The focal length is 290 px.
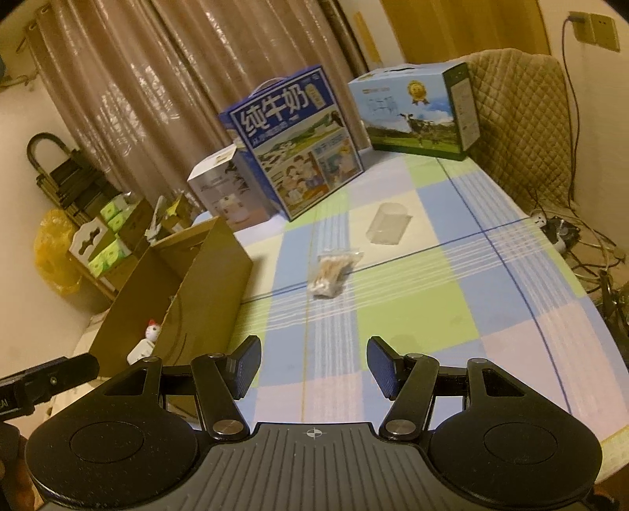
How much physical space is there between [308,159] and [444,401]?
523 mm

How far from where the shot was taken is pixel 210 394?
0.070 meters

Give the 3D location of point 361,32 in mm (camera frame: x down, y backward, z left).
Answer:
(-903, -824, -178)

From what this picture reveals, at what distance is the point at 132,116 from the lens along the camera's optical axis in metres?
1.367

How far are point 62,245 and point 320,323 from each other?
1585 millimetres

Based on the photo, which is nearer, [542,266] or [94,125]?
[542,266]

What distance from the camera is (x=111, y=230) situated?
1400 millimetres

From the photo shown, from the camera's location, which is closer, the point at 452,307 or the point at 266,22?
the point at 452,307

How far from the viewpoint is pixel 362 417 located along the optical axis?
29.5 cm

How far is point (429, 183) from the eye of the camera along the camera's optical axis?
1.776 ft

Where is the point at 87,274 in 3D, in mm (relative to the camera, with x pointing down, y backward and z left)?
(17, -1245, 1221)

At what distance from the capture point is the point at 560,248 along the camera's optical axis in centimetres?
57.8

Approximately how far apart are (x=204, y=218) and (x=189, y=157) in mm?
996

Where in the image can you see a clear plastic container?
(387, 224)

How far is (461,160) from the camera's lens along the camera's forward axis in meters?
0.549

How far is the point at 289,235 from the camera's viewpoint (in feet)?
2.014

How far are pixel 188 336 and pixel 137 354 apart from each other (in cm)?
17.7

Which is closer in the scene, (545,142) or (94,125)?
(545,142)
